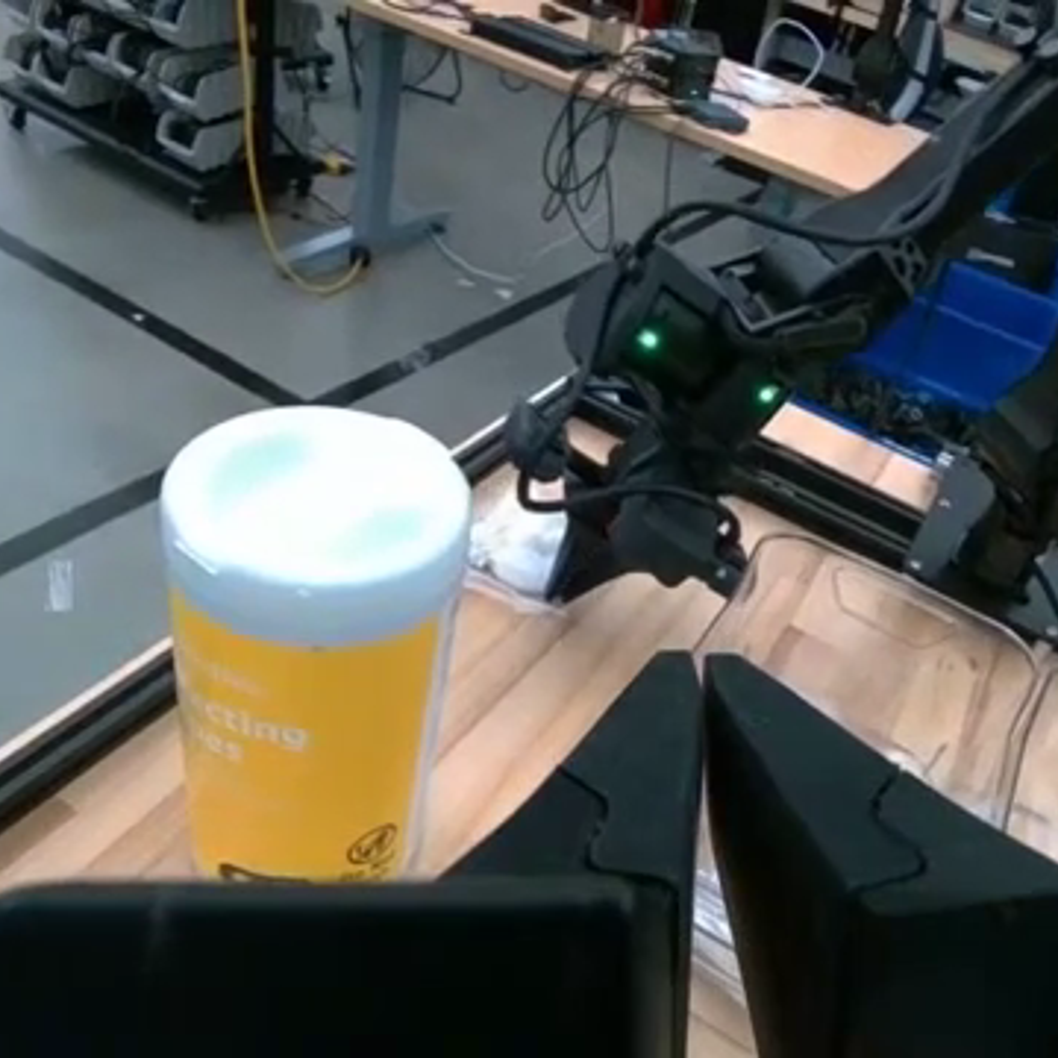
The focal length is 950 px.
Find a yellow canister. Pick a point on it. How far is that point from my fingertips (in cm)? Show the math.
Where the fingertips would meet: pixel (704, 703), depth ≈ 11.0 cm
Yellow canister: pixel (318, 495), depth ≈ 33.2 cm
Ahead = object depth - fingertip depth = 33.2 - 11.0 = 22.2 cm
Right of the fingertips ≈ -11.4 cm
Down from the fingertips ≈ -3.4 cm
Straight-line distance = √(ahead² + right² + down²) = √(22.2² + (-11.4)² + (-3.4)²) = 25.2 cm
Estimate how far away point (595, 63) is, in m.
2.115
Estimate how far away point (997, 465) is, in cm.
68.5
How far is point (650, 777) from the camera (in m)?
0.074
